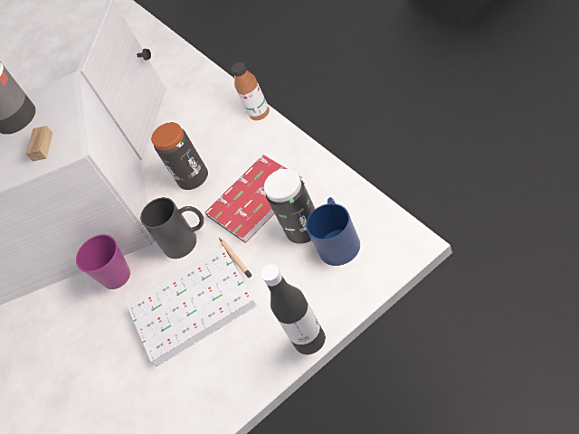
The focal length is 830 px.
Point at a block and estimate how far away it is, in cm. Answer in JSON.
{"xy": [39, 143], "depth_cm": 154.8}
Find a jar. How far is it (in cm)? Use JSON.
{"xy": [179, 155], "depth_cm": 171.6}
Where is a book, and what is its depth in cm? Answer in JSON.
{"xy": [245, 202], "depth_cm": 171.2}
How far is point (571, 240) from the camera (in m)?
2.532
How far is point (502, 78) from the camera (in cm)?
300.1
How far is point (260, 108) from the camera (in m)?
1.845
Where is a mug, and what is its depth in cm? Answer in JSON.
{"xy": [173, 231], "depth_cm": 164.0}
